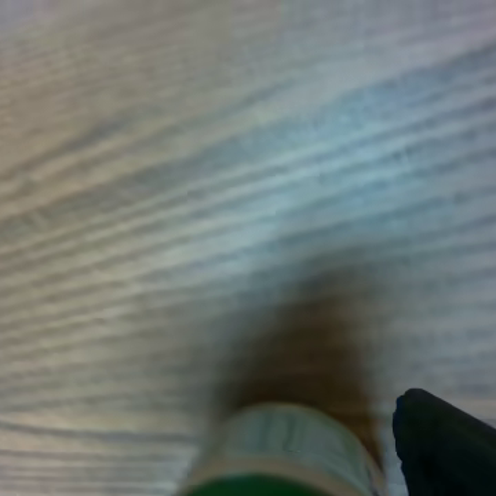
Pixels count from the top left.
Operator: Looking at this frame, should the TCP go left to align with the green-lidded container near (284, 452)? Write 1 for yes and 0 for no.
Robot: 0
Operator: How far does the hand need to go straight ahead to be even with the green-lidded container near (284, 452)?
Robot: around 0.4 in
